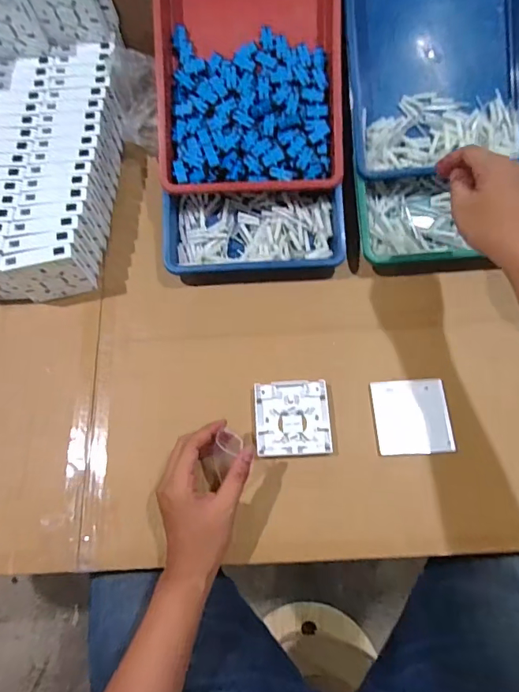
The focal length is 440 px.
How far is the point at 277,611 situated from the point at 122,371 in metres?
0.843

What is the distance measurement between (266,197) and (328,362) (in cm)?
24.3

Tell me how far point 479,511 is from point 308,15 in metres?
0.672

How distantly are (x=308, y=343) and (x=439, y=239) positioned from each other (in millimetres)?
225

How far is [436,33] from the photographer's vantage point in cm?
58.8

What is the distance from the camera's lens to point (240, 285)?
0.618 m

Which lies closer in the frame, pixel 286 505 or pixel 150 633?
pixel 150 633

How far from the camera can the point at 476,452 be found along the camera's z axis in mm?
527

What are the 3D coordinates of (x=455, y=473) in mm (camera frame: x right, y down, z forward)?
(239, 155, 534)

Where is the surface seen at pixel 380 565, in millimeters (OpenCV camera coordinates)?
(306, 555, 1108)

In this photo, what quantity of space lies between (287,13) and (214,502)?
2.076ft

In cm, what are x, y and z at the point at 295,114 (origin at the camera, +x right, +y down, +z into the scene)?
(4.7, -30.5, 57.8)

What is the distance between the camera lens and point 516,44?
573mm

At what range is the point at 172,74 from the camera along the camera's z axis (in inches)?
22.69

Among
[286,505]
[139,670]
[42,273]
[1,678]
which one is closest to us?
[139,670]

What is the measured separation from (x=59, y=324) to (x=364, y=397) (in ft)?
1.351

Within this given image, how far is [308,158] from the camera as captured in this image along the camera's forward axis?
1.883 ft

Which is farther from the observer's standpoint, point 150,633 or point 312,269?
point 312,269

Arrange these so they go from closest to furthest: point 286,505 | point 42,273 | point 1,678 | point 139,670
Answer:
point 139,670 → point 286,505 → point 42,273 → point 1,678

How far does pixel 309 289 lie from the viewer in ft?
1.989

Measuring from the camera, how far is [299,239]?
59.6 cm

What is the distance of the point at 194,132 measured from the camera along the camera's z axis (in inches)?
22.89

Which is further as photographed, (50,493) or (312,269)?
(312,269)
